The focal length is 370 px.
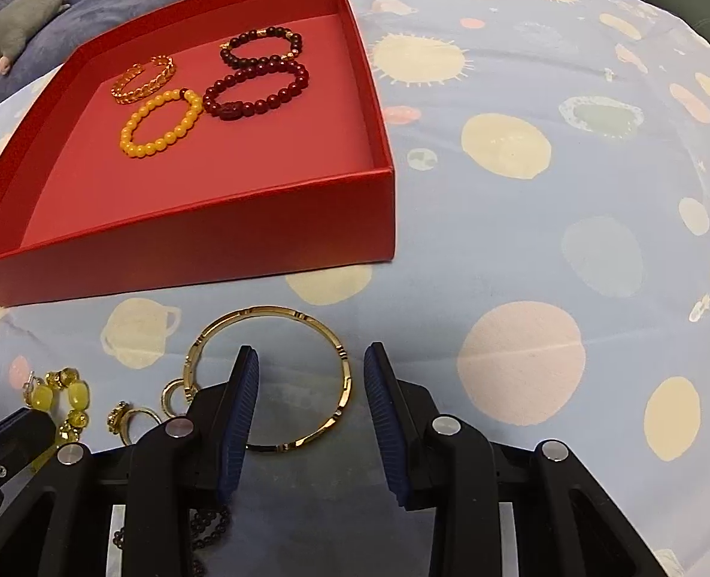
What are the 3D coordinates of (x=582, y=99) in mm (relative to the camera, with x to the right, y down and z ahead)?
(144, -111, 175)

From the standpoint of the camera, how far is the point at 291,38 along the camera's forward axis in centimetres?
22.1

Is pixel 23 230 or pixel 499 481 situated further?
pixel 23 230

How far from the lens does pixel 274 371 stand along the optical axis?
0.129m

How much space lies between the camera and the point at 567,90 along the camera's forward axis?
178mm

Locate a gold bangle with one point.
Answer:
[269,311]

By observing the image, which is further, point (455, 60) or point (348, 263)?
point (455, 60)

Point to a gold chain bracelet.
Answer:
(144, 79)

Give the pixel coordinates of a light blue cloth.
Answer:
[548, 222]

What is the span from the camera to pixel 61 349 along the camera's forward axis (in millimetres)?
139

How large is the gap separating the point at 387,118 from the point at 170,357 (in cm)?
15.4

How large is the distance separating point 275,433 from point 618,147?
21.9 centimetres

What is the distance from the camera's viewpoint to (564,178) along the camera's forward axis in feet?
0.497

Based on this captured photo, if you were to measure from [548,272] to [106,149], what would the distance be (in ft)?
0.879

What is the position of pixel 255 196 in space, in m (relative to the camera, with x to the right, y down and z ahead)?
(-0.028, -0.026, 0.099)

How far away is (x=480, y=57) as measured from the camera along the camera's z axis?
197 millimetres

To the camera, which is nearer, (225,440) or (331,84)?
(225,440)

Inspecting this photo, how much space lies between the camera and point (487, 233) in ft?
0.470

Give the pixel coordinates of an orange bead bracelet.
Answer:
(162,123)

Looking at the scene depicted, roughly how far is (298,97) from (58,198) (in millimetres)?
174

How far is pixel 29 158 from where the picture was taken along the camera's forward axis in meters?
0.176
